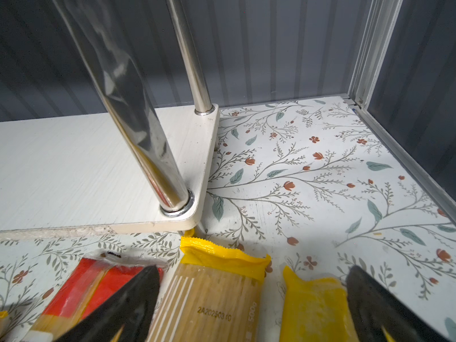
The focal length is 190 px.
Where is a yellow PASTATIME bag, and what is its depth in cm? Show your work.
Pixel: (209, 305)
Endpoints: (167, 289), (259, 306)
Size in pixels = √((259 - 167)² + (306 - 289)²) = 94 px
Physical size ≈ 8.1 cm
Depth = focal length · physical size / size in pixels = 190 · 8.1 / 94 = 16.4 cm
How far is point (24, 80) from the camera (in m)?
0.402
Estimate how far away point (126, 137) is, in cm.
11.4
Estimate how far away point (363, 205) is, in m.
0.231
